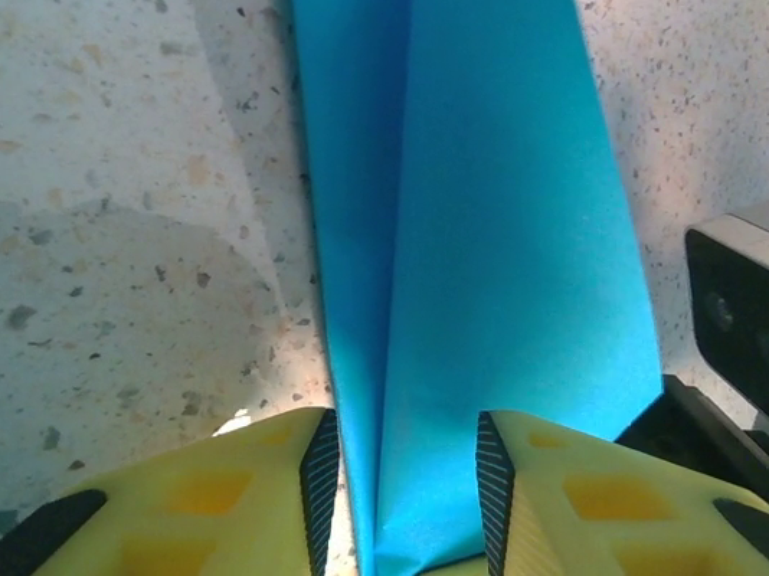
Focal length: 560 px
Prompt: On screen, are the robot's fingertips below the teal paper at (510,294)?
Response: yes

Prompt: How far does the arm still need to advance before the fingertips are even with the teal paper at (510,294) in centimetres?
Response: 2

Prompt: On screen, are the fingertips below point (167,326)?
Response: yes

